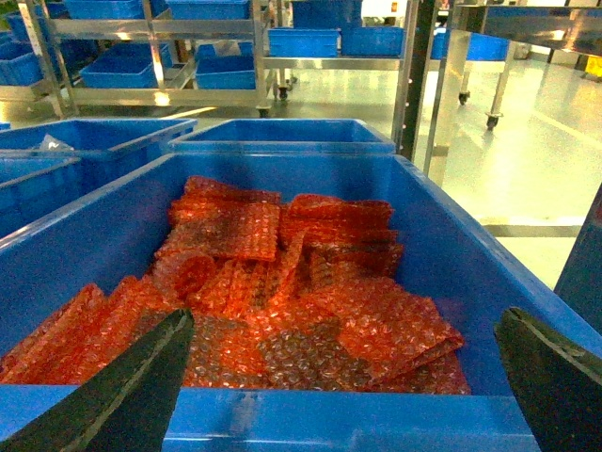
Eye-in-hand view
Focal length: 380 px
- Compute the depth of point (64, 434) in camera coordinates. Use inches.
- 2.4 inches or so.
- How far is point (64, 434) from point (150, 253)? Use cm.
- Roughly 41.5 centimetres.
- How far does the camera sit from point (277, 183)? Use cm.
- Around 57.0 centimetres.
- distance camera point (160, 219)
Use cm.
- Point (160, 219) sits about 48.0 centimetres away.
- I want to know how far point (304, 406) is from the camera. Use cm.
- Point (304, 406) sits about 13.5 centimetres away.
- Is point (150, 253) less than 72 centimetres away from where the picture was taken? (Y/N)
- Y.
